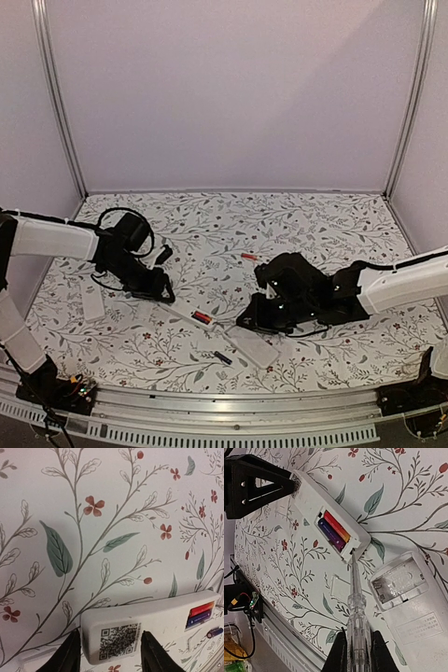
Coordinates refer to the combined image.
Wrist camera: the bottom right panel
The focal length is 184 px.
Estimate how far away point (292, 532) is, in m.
0.262
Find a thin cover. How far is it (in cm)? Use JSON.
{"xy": [340, 588], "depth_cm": 20.1}
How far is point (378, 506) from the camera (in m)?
0.168
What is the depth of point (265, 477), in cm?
18.6
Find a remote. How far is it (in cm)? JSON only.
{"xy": [310, 497], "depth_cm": 19.9}
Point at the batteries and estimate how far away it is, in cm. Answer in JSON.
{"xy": [335, 529], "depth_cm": 17.7}
